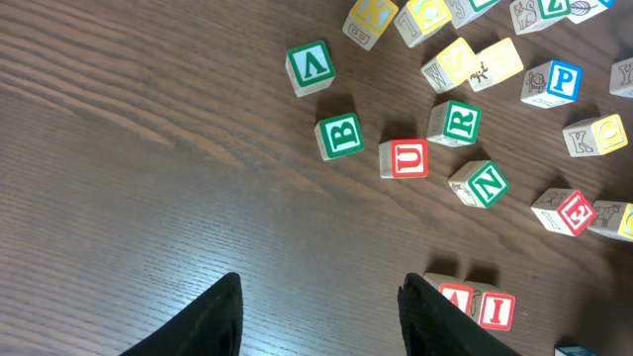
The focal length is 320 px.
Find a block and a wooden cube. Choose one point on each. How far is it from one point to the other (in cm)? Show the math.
Block: at (552, 82), depth ≈ 27.1 cm
Wooden cube: at (403, 153), depth ≈ 25.3 cm
Difference across the image ≈ 14.7 cm
Depth difference = 27.1 − 25.3 = 1.8 cm
Distance = √(difference across the image² + depth difference²) = √(14.7² + 1.8²) = 14.8 cm
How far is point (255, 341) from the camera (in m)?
0.270
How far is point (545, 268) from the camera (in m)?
0.305
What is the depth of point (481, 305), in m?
0.265
